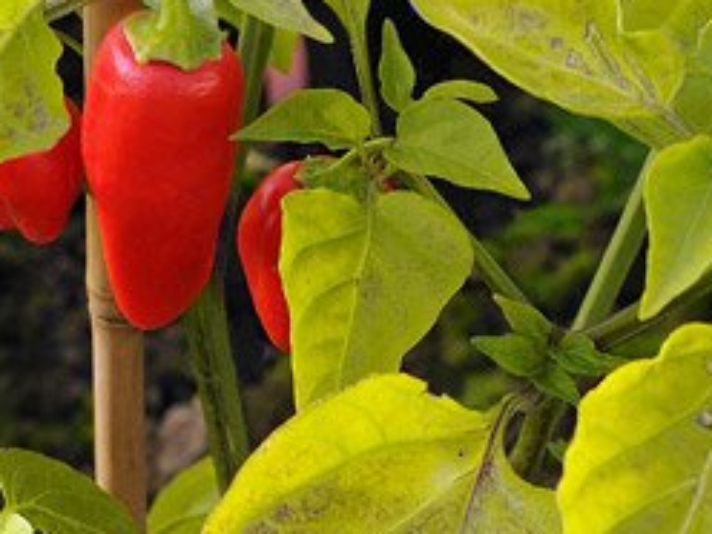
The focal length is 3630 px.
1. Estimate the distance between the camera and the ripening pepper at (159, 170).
53.1 cm
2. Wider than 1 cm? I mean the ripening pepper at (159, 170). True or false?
True
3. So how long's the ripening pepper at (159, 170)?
4.5 cm
